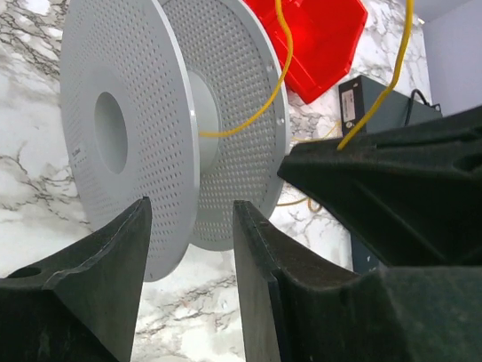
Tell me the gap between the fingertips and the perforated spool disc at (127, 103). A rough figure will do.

3 inches

